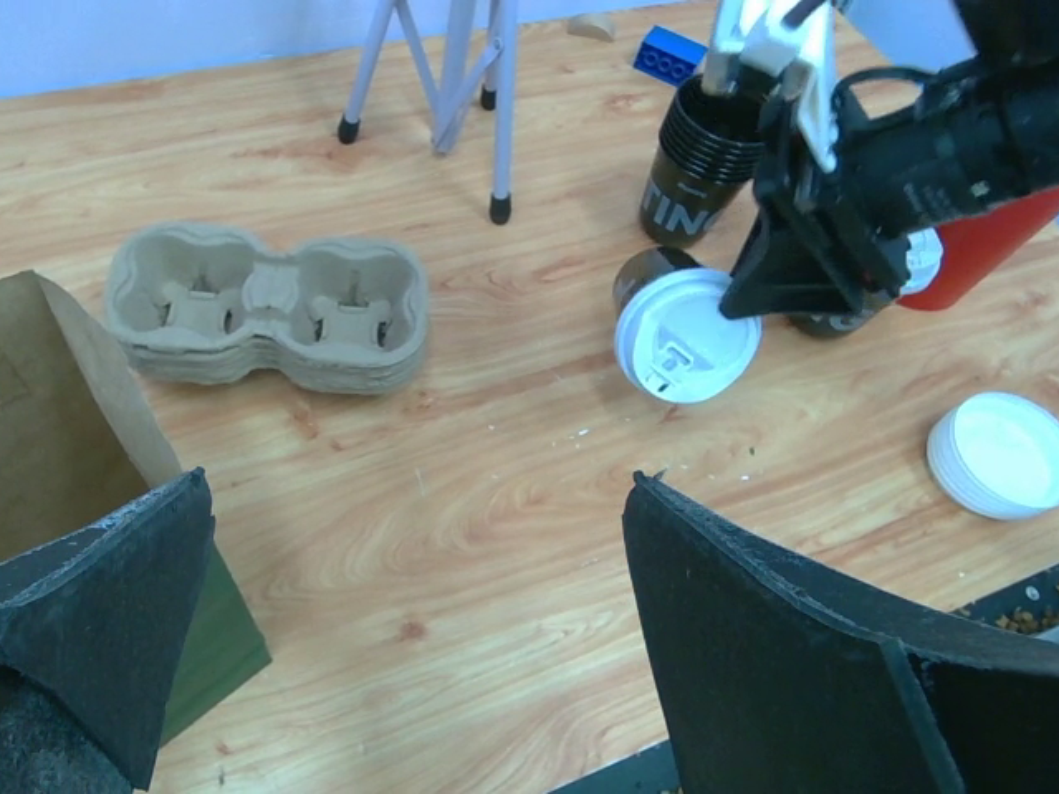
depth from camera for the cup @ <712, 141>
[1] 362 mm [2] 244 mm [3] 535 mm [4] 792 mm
[3]
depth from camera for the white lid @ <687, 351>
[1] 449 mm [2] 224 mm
[1]
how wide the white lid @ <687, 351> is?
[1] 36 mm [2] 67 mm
[2]
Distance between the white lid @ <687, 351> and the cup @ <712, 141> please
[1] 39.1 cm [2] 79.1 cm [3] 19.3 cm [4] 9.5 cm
[3]
